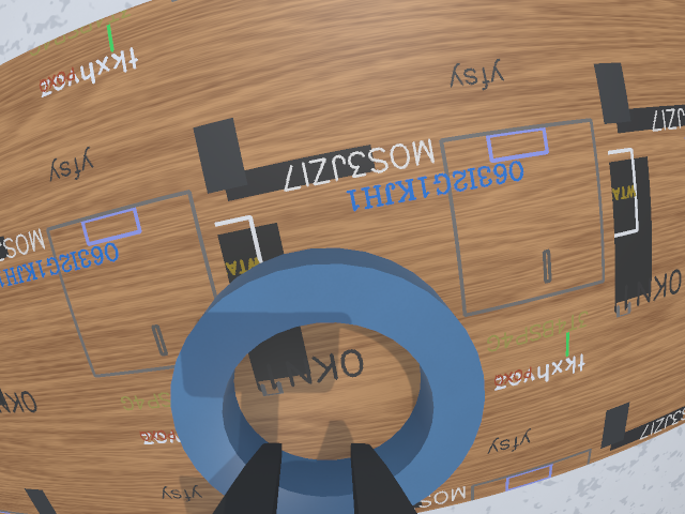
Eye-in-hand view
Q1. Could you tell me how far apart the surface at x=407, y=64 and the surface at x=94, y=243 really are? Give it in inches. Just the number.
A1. 5.4

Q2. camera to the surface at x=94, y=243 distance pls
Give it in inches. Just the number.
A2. 6.2

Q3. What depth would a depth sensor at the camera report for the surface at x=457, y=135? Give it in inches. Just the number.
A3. 6.1

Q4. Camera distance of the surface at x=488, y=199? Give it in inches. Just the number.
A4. 6.3

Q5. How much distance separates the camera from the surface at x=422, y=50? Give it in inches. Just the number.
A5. 5.8

